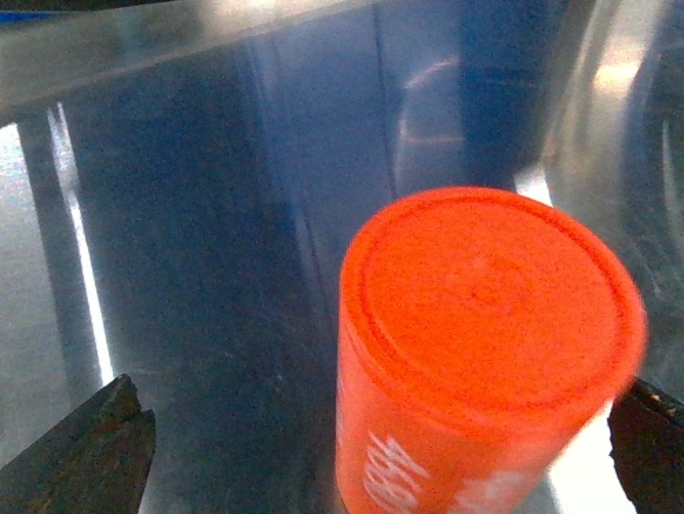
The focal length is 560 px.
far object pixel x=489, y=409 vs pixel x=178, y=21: pixel x=178, y=21
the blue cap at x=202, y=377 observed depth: not in frame
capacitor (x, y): x=483, y=365
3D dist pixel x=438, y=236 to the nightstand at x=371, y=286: not found
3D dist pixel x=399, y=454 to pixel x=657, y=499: 4.1 cm
